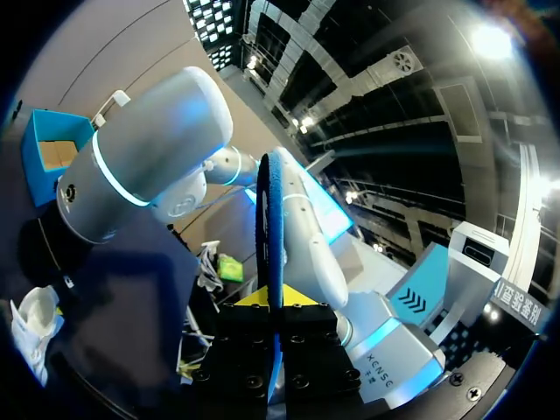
A string stretched from the surface at x=128, y=266 to the surface at x=353, y=268 would measure 273 cm.
Out of the surface at x=128, y=266 and the surface at x=344, y=153, closest to the camera is the surface at x=128, y=266.
The camera sees the surface at x=262, y=109 at a depth of 627 cm.
Relative to the camera, the surface at x=294, y=104 sits at a depth of 578 cm.
Seen from the camera, the surface at x=377, y=276 lies at a depth of 240 cm.
Measured from the camera, the surface at x=353, y=268 is 256 cm away.
The 3D distance between the surface at x=294, y=104 and the surface at x=377, y=276 comes to 600 cm.
